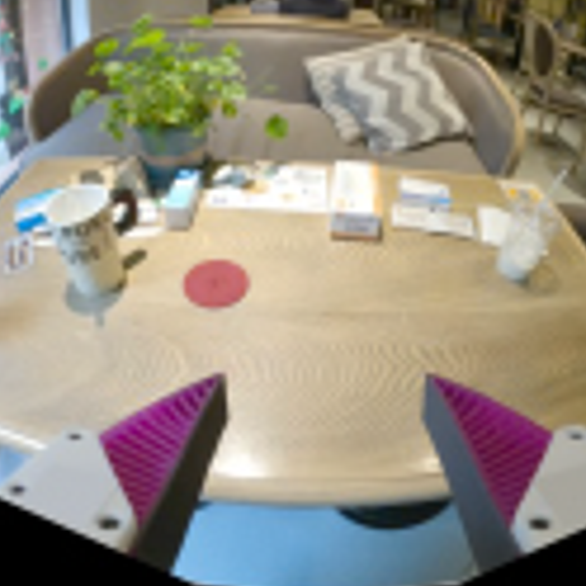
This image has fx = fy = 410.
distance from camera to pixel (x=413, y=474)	375 mm.
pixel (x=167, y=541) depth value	83 mm.
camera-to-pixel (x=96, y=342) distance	475 mm.
